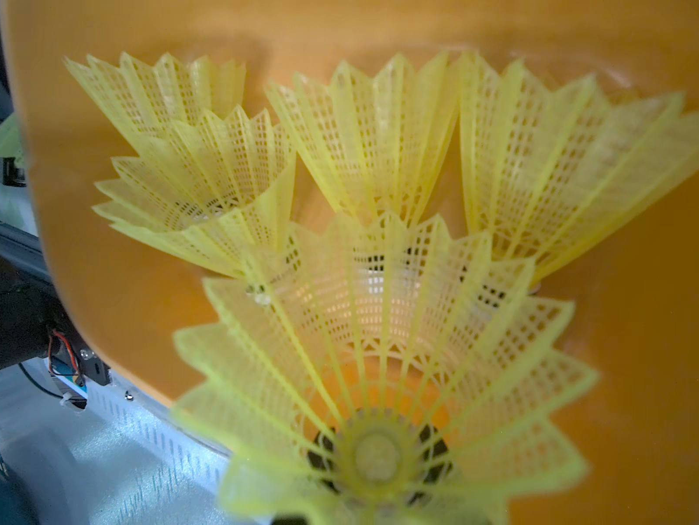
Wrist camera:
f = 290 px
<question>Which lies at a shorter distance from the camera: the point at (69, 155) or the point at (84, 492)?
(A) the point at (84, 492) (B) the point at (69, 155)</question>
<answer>B</answer>
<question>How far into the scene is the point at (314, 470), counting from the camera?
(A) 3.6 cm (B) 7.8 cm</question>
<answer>B</answer>
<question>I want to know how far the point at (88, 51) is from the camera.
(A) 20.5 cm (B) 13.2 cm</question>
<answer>B</answer>
